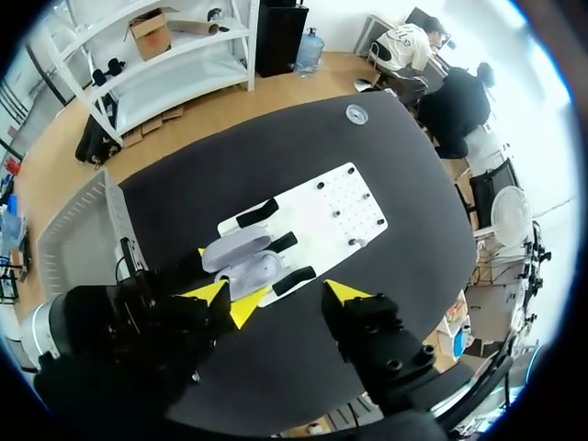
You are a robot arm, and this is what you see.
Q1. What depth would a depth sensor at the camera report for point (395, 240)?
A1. 365 mm

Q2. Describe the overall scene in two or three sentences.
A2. A fisheye view looks down on a dark table in a workshop or lab, with black gripper parts that have yellow tips reaching in from the bottom. A pale, open case and a white board with black pieces on it are in the middle of the table. Around the table are shelves, a grey bin and, in the background, people near a desk.

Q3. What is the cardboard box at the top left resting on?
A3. The cardboard box is resting on a white shelf unit.

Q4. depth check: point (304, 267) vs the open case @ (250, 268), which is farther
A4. point (304, 267)

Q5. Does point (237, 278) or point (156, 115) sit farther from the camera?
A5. point (156, 115)

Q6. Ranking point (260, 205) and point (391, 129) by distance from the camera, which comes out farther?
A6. point (391, 129)

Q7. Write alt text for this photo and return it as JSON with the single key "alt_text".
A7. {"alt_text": "Fisheye view of yellow-tipped robot grippers over a dark table in a busy room"}

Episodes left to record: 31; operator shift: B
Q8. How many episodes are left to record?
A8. There are 31 episodes left to record.

